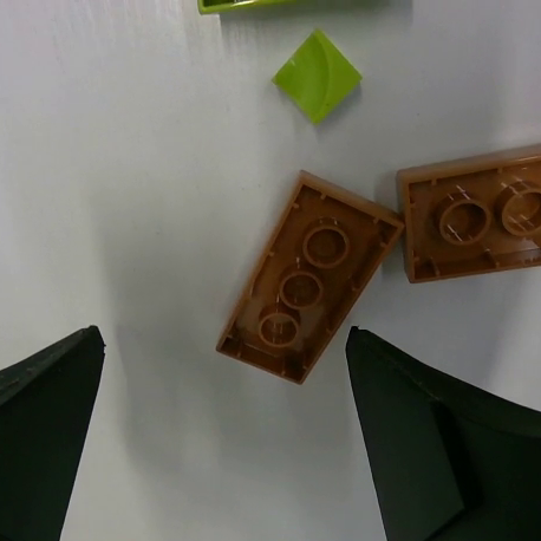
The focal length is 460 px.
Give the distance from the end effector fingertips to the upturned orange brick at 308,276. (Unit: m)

About 0.035 metres

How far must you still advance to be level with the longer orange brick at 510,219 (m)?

About 0.010 metres

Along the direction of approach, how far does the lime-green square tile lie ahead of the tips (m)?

About 0.029 metres

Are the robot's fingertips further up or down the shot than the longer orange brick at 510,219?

Down

